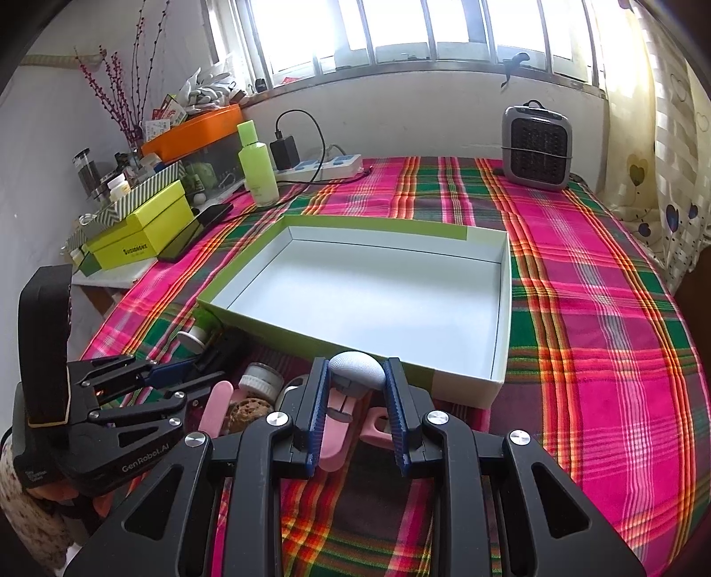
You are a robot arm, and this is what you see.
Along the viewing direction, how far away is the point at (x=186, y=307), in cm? Around 27.4 cm
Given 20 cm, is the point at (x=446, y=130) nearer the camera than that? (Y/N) N
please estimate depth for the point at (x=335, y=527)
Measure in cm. Around 10.9 cm
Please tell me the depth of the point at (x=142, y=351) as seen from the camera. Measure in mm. Around 235 mm
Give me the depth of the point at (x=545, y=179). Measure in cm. Around 32.2 cm
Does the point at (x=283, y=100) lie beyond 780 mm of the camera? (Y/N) N
